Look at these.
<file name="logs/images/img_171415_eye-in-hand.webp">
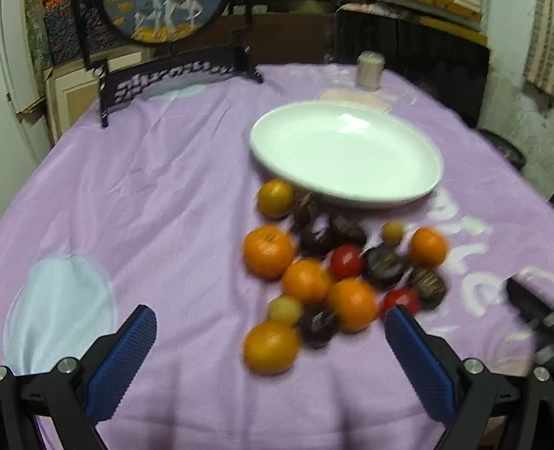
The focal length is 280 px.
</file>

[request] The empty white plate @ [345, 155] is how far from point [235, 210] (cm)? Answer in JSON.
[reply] {"estimate_cm": 18}
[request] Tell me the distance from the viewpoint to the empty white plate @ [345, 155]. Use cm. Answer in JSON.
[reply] {"estimate_cm": 37}
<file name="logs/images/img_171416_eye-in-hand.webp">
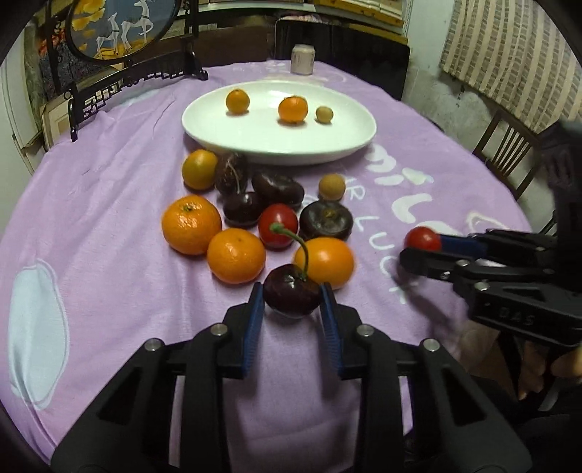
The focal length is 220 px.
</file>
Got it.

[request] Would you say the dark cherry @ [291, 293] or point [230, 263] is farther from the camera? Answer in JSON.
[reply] {"estimate": "point [230, 263]"}
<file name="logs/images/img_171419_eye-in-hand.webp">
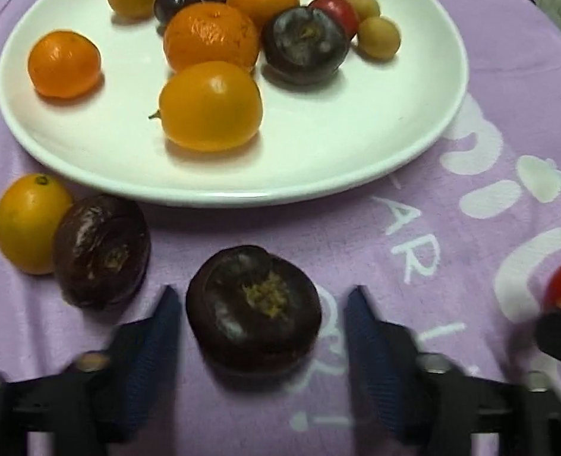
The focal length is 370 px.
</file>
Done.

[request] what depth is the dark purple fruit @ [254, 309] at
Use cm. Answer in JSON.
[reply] {"estimate_cm": 10}
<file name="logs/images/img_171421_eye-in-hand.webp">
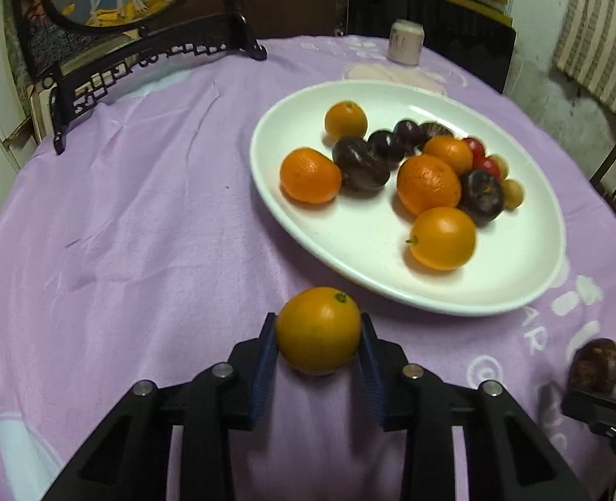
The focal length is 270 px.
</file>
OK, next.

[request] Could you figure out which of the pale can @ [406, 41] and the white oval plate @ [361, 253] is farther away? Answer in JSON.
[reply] {"estimate": "pale can"}
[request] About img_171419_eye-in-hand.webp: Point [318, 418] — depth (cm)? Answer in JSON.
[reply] {"estimate_cm": 11}
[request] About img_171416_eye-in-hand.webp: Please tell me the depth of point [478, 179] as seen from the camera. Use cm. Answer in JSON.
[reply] {"estimate_cm": 26}
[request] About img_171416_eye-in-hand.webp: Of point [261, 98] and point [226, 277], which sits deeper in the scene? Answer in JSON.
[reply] {"estimate": "point [261, 98]"}
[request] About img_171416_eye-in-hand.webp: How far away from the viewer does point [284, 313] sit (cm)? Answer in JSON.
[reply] {"estimate_cm": 11}
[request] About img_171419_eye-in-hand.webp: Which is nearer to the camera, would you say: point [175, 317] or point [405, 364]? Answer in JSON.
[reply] {"estimate": "point [405, 364]"}
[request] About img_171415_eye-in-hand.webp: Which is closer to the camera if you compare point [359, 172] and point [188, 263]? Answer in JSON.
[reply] {"estimate": "point [188, 263]"}
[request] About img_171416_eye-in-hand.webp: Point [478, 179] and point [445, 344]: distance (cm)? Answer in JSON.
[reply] {"estimate_cm": 29}
